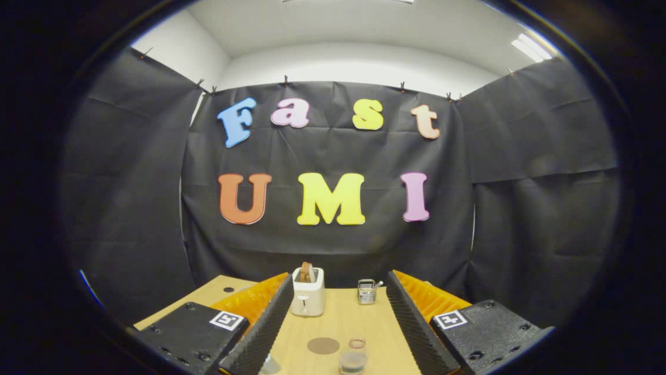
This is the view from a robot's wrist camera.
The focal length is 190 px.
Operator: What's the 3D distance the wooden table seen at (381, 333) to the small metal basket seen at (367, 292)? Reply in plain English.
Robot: Straight-line distance, the wooden table seen at (381, 333) to the small metal basket seen at (367, 292): 9.4 inches.
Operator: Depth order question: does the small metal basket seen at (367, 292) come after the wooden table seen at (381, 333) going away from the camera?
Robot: yes
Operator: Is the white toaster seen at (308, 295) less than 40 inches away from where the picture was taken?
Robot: yes
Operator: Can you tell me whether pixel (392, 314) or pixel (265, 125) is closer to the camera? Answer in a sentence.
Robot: Comparing pixel (392, 314) with pixel (265, 125), the nearer to the camera is pixel (392, 314).
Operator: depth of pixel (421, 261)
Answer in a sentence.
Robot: As far as I can tell, pixel (421, 261) is 36.4 inches from the camera.
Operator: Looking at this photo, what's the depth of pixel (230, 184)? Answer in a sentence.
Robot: Pixel (230, 184) sits 38.5 inches from the camera.
